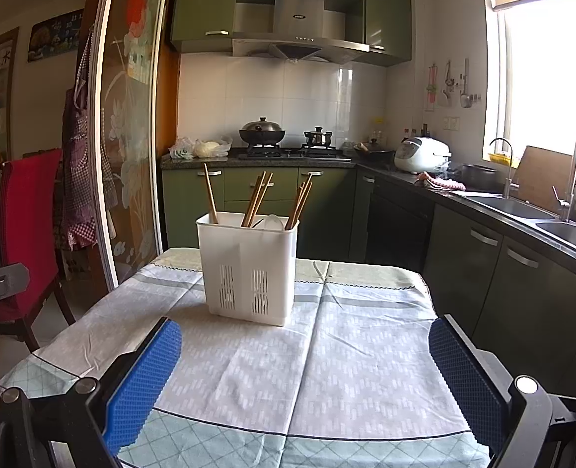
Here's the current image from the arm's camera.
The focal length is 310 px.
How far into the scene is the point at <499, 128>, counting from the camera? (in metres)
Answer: The camera is 1.402 m from the point at <499, 128>.
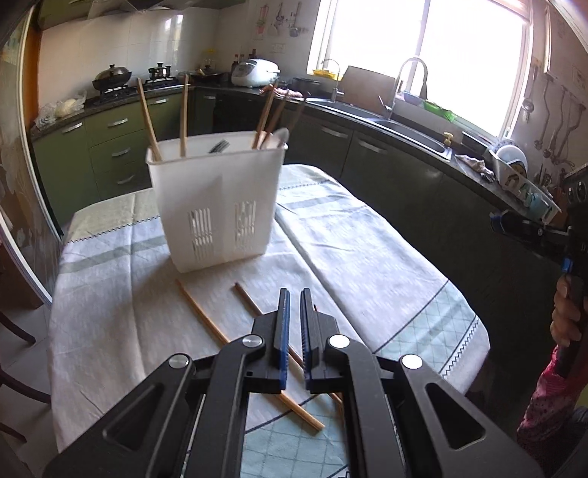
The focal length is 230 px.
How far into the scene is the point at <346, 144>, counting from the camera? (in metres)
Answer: The camera is 0.916 m from the point at <346, 144>.
